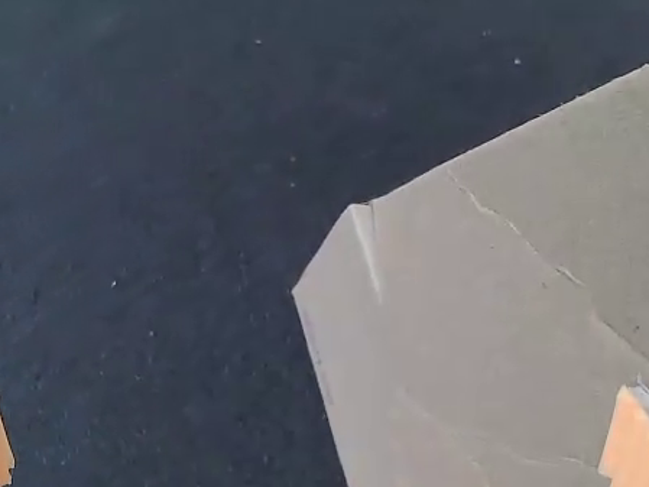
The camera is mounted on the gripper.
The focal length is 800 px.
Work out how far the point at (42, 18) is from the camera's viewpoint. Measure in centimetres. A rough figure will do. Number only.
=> 31
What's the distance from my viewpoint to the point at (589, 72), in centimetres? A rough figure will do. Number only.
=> 34
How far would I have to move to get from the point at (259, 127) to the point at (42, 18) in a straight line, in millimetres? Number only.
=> 107
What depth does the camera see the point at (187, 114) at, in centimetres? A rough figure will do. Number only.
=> 30
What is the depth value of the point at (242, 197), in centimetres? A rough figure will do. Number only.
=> 29
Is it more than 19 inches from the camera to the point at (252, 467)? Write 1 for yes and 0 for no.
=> 0
